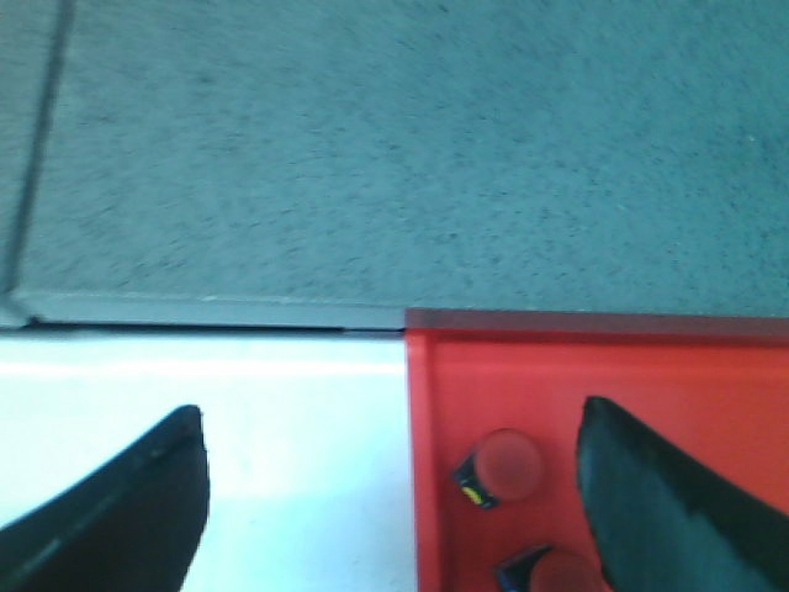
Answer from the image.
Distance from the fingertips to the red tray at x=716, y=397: 0.39 m.
